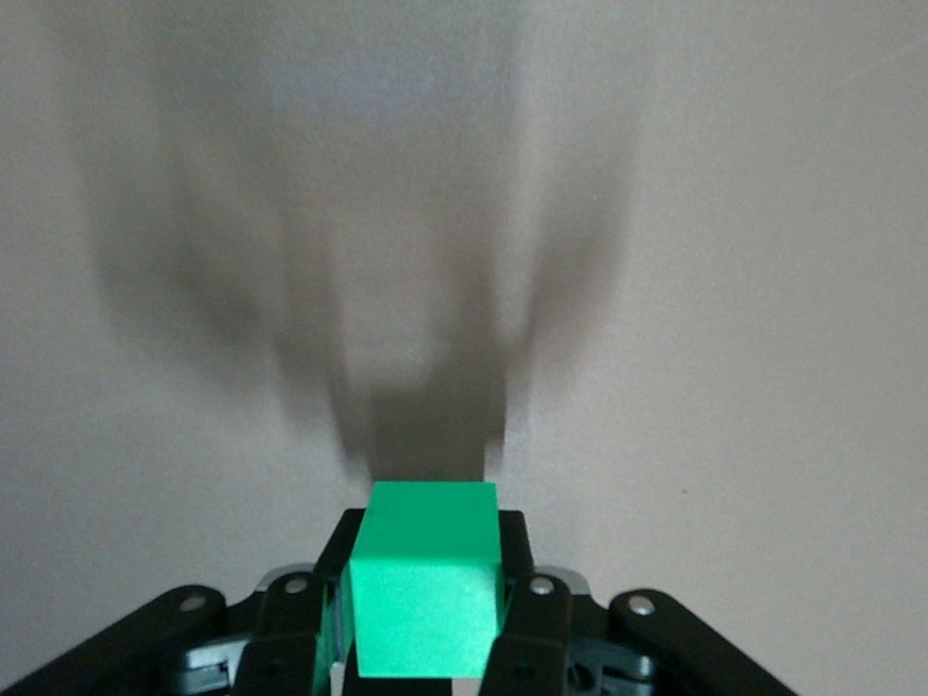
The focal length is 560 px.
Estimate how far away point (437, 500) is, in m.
0.150
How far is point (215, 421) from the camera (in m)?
0.172
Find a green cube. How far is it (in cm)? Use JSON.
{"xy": [425, 580], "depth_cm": 12.8}
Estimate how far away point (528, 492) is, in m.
0.189
